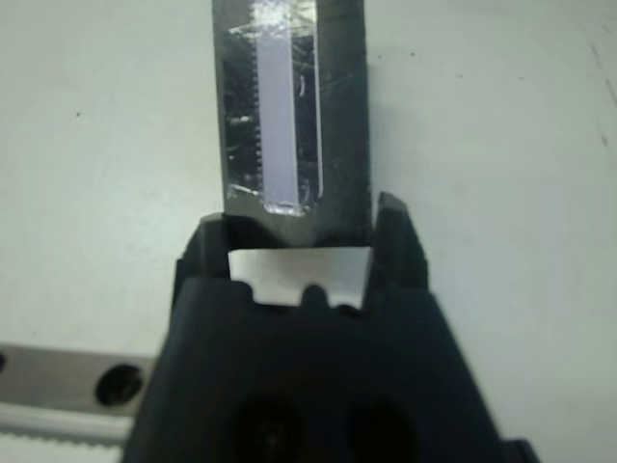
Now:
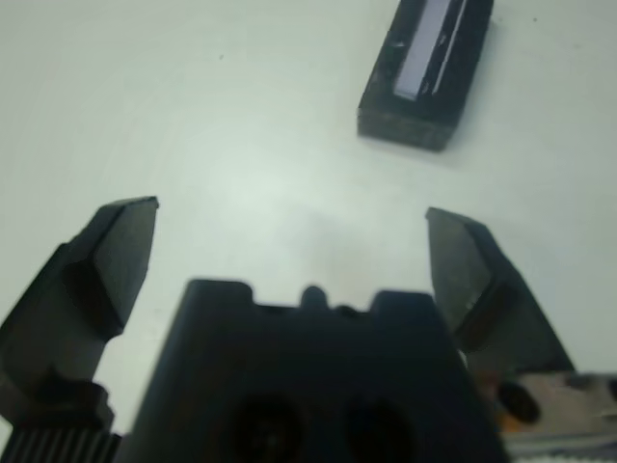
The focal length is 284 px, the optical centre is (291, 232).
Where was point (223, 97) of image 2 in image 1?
[64, 178]
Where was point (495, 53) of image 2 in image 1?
[375, 95]
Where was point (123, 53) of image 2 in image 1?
out of view
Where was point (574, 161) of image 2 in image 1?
[481, 204]
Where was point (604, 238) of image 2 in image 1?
[536, 287]
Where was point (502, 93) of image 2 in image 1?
[393, 138]
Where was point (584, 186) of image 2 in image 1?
[499, 230]
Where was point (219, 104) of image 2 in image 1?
[59, 188]
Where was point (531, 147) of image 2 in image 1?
[435, 194]
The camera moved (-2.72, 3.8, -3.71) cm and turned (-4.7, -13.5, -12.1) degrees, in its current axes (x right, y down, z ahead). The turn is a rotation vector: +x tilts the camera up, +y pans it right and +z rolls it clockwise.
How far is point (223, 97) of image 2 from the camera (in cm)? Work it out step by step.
In image 1: (64, 178)
Lens distortion: small
With the camera's turn undone = (64, 178) rotated by (4.7, 13.5, 12.1) degrees = (170, 128)
Shift in x = 170 − 223 = -53 px
Pixels from centre = 170 − 291 = -121 px
Depth = (focal length × move right − pixels from centre × move ahead) ÷ shift = (284 × (-2.72) − (-121) × (-3.71)) ÷ (-53) = (-772.48 − 448.91) ÷ (-53) = -1221.39 ÷ (-53) = 23.0 cm
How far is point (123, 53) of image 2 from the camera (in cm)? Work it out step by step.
In image 1: out of view, so can't triangulate
Depth by eye ≈ 27.0 cm
